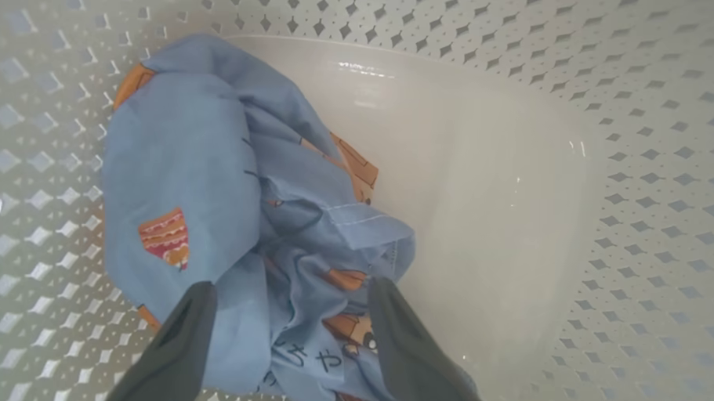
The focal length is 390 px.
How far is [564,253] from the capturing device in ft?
0.725

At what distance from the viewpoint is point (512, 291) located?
8.72 inches

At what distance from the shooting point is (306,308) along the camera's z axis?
130 millimetres

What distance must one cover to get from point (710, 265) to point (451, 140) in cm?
11.7

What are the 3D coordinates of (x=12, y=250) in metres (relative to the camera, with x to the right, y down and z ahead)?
(-0.111, 0.016, 0.107)

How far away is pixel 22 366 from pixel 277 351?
0.087m

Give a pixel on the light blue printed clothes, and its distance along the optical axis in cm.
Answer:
(211, 184), 10.6 cm

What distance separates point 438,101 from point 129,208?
15.3 centimetres

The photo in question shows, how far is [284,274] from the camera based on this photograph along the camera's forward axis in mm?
129

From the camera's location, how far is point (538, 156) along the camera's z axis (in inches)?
8.49

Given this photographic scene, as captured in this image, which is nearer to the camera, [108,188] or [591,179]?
[108,188]

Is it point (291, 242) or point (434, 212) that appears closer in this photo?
point (291, 242)

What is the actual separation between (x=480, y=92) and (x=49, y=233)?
200 mm

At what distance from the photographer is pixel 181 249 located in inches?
4.24

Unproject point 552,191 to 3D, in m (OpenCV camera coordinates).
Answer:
(0.102, -0.005, 0.219)

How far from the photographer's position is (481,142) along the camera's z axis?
211mm

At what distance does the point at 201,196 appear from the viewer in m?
0.106
